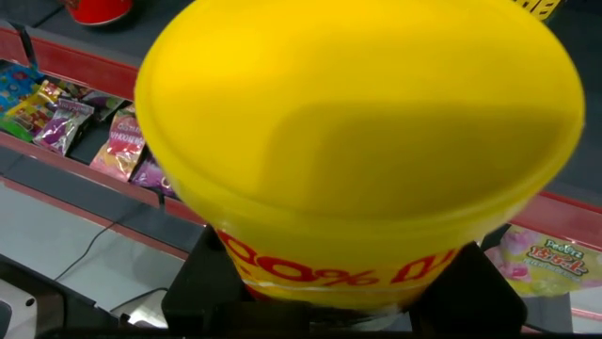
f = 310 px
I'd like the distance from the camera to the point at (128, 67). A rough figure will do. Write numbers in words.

three hundred twenty-five millimetres

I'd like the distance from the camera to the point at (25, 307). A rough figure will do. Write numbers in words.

three hundred fourteen millimetres

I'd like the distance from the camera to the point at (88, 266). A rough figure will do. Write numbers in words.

one thousand one hundred ten millimetres

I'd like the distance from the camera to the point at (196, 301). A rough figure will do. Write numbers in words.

seventy-three millimetres

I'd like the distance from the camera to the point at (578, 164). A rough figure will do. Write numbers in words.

two hundred sixty-four millimetres

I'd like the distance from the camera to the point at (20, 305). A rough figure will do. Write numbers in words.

three hundred fifteen millimetres

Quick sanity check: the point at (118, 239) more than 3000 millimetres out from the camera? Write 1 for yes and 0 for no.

0

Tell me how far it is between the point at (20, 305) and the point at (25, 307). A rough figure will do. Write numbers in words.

six millimetres

